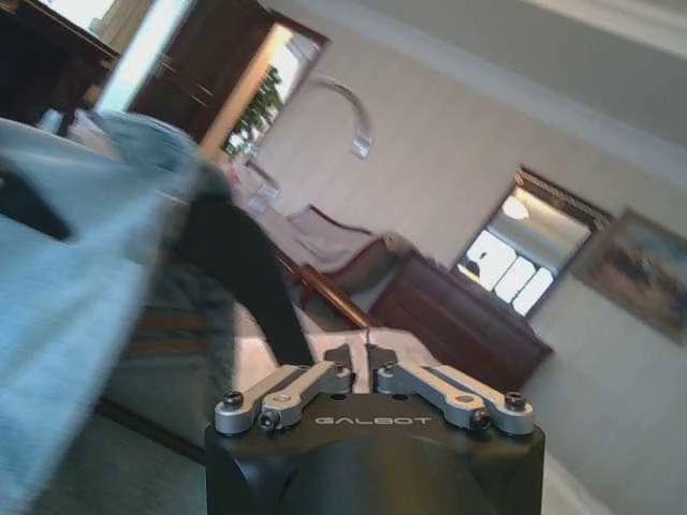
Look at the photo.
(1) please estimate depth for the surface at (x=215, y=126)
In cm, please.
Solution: about 461.0 cm
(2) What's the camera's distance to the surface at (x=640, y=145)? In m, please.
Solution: about 2.940 m
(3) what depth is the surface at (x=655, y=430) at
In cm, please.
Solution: about 270.3 cm
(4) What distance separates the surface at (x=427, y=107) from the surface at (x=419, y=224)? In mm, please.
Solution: about 1028 mm
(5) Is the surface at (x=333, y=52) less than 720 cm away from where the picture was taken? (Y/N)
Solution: Y
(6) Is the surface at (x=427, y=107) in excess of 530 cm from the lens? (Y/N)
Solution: N
